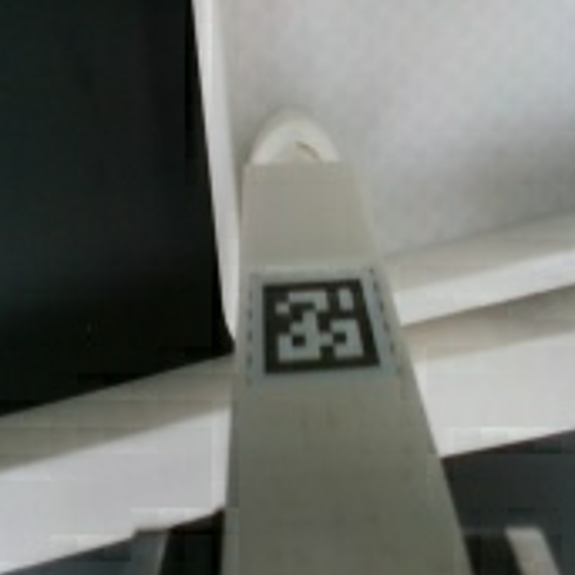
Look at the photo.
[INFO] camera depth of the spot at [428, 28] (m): 0.186
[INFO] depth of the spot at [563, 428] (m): 0.182
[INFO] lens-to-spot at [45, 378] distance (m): 0.202
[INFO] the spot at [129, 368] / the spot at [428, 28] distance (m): 0.130
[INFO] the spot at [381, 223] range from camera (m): 0.196
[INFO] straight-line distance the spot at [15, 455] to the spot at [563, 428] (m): 0.187
